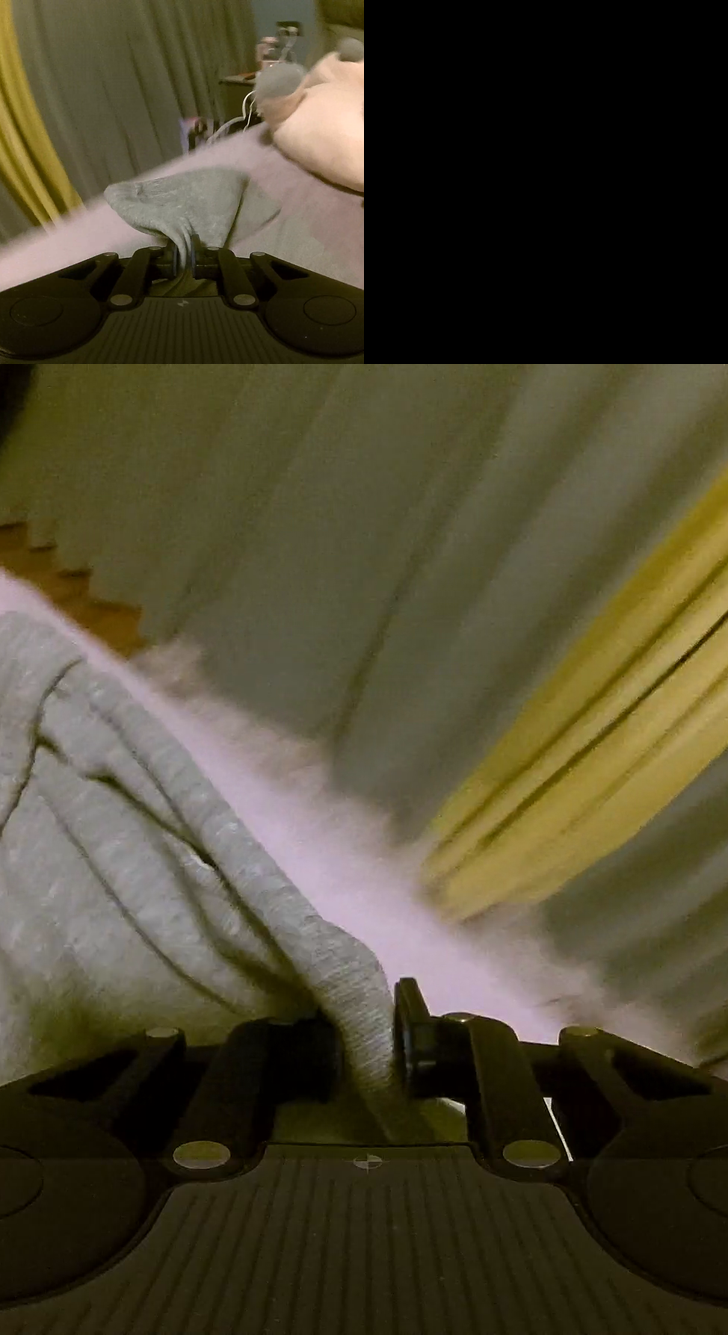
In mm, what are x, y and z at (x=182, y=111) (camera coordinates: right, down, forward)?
(3, -358, 1022)

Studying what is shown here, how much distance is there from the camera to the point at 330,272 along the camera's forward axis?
6.13 inches

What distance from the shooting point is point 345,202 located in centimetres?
22.5

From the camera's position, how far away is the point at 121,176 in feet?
3.465

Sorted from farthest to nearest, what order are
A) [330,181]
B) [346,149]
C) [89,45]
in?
[89,45]
[330,181]
[346,149]

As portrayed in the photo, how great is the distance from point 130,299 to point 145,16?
1032mm

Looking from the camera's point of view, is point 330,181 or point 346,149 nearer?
point 346,149

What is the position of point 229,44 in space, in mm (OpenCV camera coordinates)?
(256, -767, 955)

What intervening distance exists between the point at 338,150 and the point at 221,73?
0.974 metres

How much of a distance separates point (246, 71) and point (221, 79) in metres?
0.215

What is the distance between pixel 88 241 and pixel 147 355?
0.243 meters

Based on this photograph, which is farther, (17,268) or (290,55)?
(290,55)

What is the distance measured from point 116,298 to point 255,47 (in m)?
1.384

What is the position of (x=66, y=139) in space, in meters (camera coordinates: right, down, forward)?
(-0.529, -0.196, 0.839)

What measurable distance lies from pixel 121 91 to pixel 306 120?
826 millimetres

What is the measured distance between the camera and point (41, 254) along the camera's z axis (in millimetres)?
238

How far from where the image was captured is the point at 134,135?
0.994m

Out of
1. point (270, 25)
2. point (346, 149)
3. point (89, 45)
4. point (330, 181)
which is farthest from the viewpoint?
point (270, 25)

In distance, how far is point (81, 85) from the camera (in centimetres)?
77.2

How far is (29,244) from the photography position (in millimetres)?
254

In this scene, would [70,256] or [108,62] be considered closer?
[70,256]

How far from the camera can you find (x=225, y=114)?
3.704 feet

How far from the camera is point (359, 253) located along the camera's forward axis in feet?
0.531
